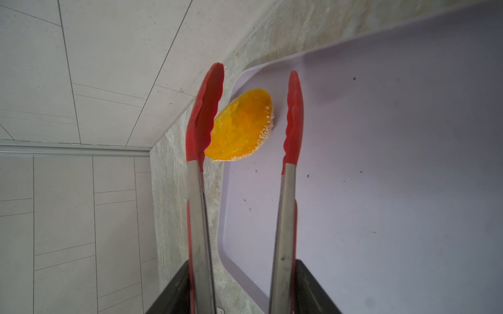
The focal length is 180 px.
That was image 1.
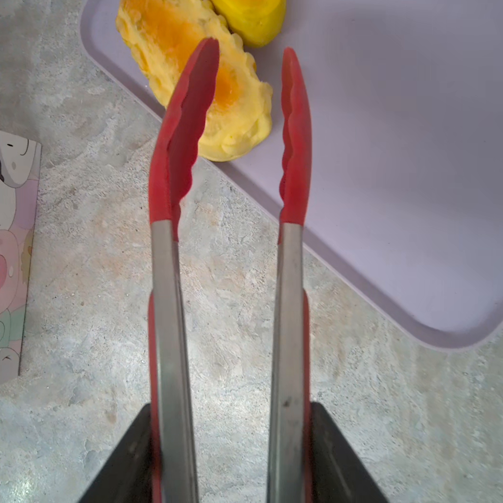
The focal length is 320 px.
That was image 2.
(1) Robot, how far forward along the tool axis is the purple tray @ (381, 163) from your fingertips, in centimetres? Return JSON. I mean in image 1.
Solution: {"value_cm": 5.5}
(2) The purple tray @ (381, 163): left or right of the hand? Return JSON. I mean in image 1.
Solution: {"value": "right"}
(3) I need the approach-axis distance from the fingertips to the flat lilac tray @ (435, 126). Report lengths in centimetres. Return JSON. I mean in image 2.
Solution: {"value_cm": 15.7}
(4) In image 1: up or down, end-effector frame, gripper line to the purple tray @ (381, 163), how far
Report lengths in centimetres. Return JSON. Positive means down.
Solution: {"down_cm": -3.3}
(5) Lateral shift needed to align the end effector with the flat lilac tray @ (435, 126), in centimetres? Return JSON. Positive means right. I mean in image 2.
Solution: {"right_cm": 13.7}
